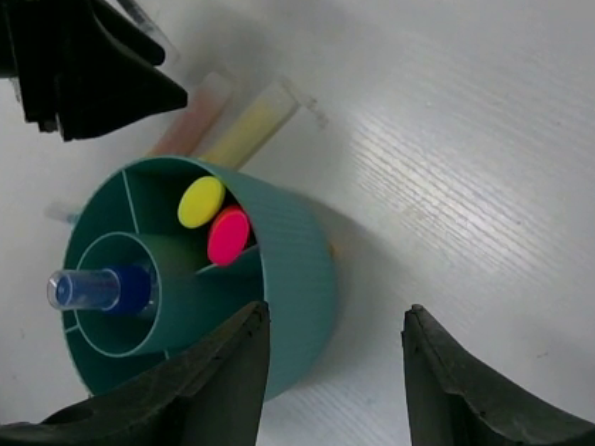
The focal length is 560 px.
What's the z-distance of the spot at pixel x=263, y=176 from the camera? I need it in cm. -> Roughly 38.9 centimeters from the viewpoint.
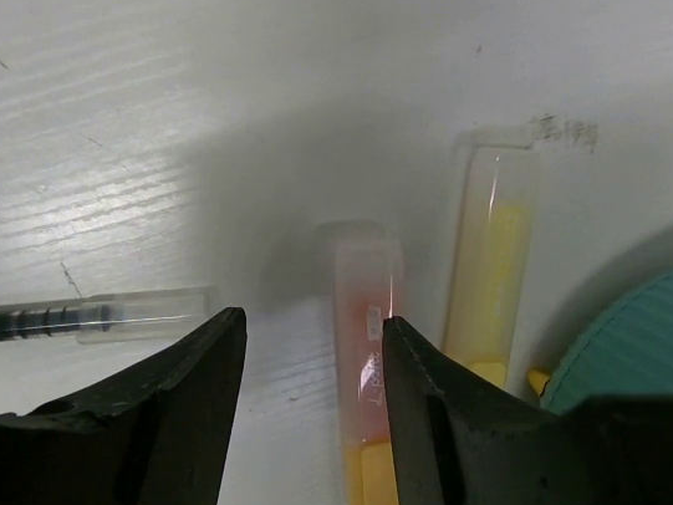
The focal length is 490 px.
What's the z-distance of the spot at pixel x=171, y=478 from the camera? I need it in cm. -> Roughly 8.3 centimeters from the viewpoint.
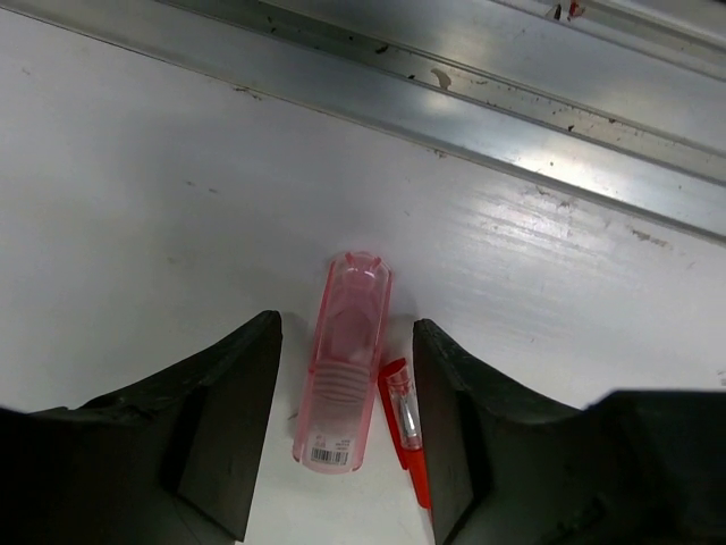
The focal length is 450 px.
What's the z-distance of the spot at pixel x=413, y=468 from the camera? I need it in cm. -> Roughly 17.2 centimeters from the viewpoint.
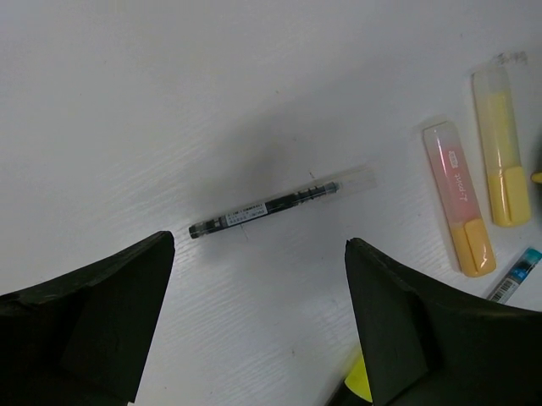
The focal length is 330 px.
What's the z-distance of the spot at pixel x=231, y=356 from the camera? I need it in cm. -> Roughly 25.4 centimeters from the viewpoint.
